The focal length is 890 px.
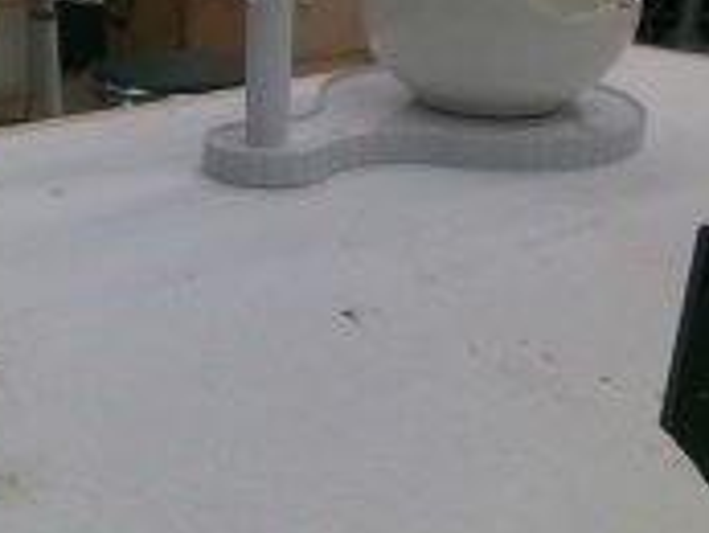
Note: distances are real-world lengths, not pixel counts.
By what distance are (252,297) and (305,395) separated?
0.192 feet

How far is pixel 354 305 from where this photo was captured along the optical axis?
11.85 inches

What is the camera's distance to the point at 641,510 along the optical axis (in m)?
0.222

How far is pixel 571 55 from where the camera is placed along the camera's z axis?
442mm

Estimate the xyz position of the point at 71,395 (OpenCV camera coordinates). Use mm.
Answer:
(-77, 36, 236)

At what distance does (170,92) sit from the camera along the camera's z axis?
1.332m

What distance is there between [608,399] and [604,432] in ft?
0.053

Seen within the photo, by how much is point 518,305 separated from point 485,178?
0.411 feet

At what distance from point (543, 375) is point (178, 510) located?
118 mm

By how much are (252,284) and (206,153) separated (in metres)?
0.118

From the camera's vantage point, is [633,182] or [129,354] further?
[633,182]

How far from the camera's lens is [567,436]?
24.5 centimetres

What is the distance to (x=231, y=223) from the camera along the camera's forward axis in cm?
35.6

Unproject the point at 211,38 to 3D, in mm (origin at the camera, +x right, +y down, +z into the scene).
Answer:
(-372, -590, 2259)

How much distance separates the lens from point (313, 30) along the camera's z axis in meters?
3.033

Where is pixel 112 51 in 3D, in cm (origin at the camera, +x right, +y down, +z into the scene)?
(-69.3, -62.0, 245.7)

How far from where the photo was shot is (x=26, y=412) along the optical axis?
227mm

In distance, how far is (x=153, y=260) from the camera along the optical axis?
31.8 cm

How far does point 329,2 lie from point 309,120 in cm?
271.6
